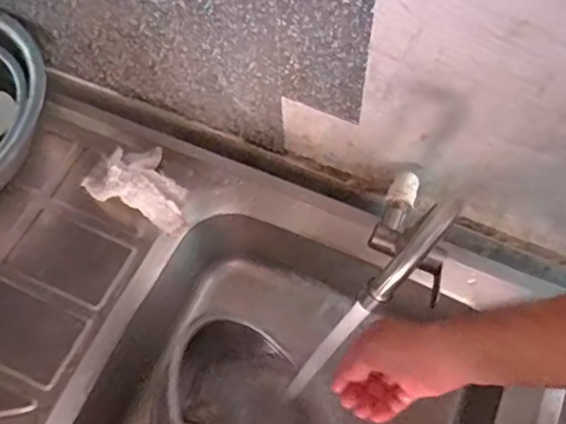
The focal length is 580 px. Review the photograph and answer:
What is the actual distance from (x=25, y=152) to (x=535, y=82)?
2.048ft

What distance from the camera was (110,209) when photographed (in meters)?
0.741

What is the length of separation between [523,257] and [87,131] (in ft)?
1.943

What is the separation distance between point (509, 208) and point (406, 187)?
0.115 m

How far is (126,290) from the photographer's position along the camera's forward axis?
69.9 cm

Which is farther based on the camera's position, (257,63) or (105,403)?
(105,403)

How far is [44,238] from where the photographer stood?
2.362 feet

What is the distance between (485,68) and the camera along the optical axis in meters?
0.478

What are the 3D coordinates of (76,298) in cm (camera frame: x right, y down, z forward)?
(-24.5, 10.2, 68.4)

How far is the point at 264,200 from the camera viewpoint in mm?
725

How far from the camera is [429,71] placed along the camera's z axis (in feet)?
1.668

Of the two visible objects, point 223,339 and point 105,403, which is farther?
point 105,403

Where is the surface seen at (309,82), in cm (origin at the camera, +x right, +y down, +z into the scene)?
(2.8, -13.4, 59.5)

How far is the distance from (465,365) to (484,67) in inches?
9.89

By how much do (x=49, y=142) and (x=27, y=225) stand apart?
0.415ft

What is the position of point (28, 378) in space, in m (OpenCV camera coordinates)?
(-0.283, 0.185, 0.639)

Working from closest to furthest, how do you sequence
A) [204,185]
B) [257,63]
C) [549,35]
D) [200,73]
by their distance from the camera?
[549,35], [257,63], [200,73], [204,185]

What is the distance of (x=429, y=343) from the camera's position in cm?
49.9

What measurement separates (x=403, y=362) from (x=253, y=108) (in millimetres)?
341

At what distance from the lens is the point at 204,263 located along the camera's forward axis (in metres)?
0.823

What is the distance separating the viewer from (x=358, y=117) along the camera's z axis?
0.607 metres

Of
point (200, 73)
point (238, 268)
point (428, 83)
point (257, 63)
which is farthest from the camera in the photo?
point (238, 268)

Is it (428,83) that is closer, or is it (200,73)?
(428,83)
